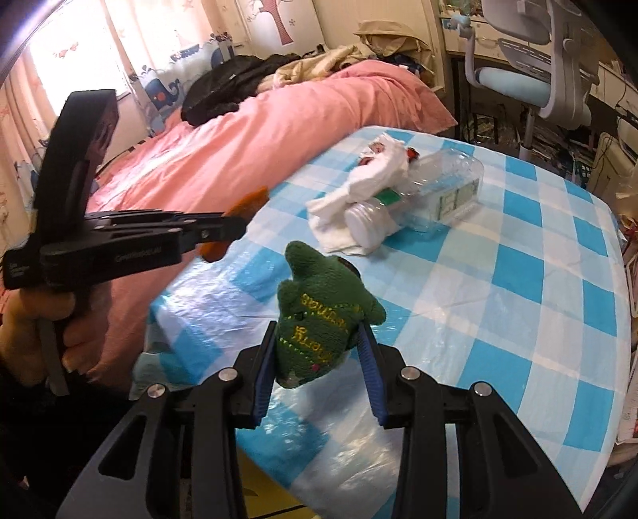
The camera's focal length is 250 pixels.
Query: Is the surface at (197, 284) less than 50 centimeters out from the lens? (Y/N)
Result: Y
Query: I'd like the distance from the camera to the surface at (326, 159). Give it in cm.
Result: 37.0
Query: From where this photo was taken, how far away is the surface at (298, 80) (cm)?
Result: 70.6
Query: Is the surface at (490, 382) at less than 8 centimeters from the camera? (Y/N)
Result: N
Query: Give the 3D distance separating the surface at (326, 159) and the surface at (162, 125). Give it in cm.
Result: 123.8
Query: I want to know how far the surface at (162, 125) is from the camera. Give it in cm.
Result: 98.7
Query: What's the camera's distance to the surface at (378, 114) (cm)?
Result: 46.8
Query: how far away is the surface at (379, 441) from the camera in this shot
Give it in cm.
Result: 12.6
